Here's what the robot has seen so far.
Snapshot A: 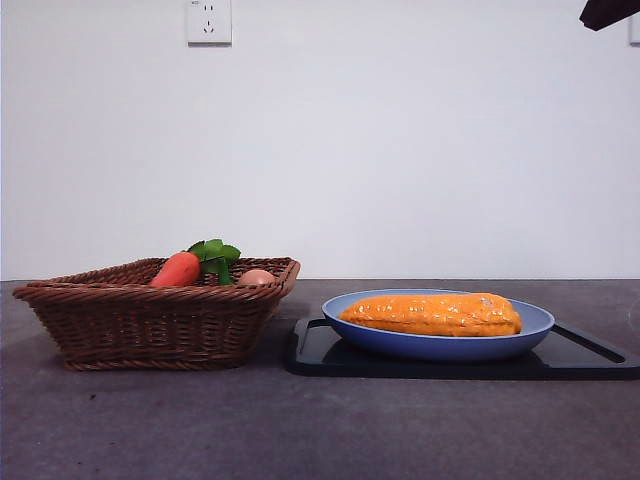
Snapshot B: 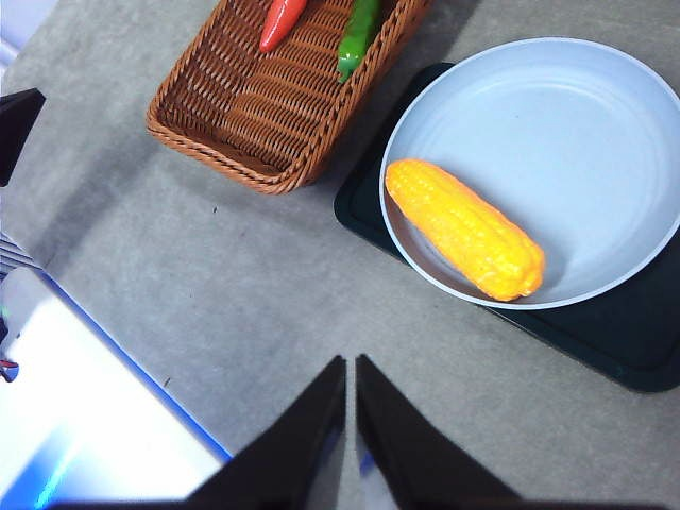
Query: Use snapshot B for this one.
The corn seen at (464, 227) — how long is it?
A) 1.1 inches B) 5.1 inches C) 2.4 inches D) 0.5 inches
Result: B
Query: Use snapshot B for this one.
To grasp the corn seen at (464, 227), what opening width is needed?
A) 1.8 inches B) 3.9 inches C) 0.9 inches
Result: A
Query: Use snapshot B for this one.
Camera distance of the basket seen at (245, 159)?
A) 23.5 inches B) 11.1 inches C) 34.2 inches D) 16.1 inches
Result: D
